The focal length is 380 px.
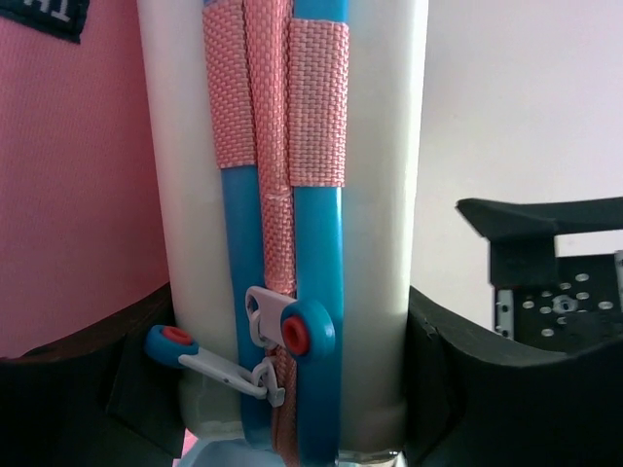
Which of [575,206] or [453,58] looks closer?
[575,206]

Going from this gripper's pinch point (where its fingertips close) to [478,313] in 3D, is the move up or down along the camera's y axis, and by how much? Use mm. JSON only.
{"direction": "down", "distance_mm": 175}

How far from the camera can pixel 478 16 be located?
77.4cm

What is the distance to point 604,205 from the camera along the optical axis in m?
0.27

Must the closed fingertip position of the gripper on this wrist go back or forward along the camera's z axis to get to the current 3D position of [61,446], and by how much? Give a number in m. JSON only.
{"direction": "back", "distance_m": 0.120}

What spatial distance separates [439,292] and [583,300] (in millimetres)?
680

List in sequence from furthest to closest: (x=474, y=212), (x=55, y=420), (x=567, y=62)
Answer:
(x=567, y=62)
(x=474, y=212)
(x=55, y=420)

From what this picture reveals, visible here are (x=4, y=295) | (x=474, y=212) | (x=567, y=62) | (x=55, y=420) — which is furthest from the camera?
(x=567, y=62)

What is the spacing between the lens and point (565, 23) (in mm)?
723

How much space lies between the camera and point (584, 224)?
27.2 cm

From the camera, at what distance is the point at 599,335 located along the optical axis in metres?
0.26

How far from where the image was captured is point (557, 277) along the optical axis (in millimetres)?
288

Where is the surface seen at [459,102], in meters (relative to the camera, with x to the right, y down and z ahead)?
(0.315, -0.286, 0.825)

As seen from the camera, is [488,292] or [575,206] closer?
[575,206]

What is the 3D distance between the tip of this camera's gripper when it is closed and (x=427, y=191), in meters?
0.80

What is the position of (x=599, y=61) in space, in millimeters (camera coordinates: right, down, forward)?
(538, -326, 717)

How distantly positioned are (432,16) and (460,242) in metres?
0.50

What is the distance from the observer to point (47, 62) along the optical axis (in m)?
0.09

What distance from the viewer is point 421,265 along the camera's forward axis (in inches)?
37.16

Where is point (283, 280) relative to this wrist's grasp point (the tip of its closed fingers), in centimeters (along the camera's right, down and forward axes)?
(0.2, -1.1, -8.7)

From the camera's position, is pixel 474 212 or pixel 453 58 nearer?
pixel 474 212

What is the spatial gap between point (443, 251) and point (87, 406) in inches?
37.17

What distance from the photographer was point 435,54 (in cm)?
82.2

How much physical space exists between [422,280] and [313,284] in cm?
93.8

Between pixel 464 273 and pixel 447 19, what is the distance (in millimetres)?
564

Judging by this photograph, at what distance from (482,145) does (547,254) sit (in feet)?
1.98

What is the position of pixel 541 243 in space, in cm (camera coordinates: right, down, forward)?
(17.9, 0.8, 29.9)
